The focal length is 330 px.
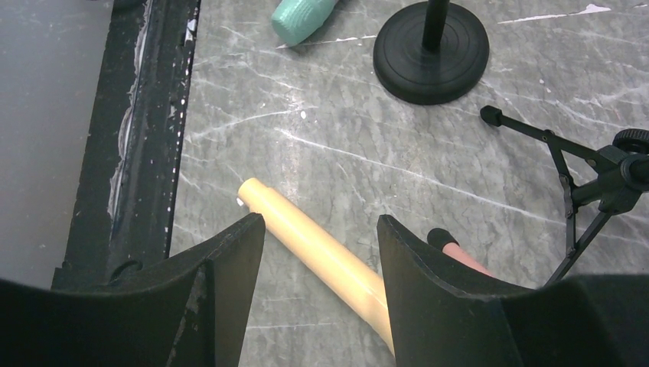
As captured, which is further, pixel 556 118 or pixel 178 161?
pixel 178 161

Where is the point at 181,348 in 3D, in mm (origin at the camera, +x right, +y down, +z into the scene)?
(-33, 36, 72)

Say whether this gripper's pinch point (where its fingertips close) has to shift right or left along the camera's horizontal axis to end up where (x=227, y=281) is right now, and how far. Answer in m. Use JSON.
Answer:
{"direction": "left", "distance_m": 0.026}

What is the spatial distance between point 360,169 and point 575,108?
19.9 cm

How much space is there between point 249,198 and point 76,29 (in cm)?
35.4

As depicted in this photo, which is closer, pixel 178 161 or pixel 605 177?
pixel 605 177

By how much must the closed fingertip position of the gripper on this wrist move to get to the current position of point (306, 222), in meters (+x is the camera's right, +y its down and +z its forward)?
(-0.015, 0.016, 0.137)

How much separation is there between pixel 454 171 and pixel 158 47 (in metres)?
0.365

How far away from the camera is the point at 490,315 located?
4.6cm

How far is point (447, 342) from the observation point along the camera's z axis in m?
0.062

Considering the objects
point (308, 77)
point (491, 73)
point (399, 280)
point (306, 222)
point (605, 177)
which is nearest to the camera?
point (399, 280)

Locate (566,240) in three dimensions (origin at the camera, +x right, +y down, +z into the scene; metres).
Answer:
(0.178, 0.044, 0.247)

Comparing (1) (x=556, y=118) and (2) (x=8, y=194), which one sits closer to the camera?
(1) (x=556, y=118)

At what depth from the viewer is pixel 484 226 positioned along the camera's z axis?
0.926ft

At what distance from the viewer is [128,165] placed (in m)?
0.359

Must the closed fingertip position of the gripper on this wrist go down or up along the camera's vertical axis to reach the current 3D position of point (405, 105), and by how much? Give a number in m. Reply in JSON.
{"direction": "up", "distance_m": 0.093}

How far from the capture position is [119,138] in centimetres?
36.7

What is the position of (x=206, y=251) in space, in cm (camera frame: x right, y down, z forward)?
(-3.7, 2.1, 9.8)

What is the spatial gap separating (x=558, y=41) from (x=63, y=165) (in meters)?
0.534

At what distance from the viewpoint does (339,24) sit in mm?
360

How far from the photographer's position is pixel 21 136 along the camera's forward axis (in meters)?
0.394

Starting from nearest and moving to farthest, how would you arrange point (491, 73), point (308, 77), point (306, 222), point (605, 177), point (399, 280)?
point (399, 280)
point (605, 177)
point (306, 222)
point (491, 73)
point (308, 77)

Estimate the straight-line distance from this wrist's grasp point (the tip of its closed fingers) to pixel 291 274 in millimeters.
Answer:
167

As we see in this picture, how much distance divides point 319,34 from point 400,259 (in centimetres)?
32.0

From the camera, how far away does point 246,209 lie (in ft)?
1.064

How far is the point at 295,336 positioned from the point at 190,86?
0.947 feet

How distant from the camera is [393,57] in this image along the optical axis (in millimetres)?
320
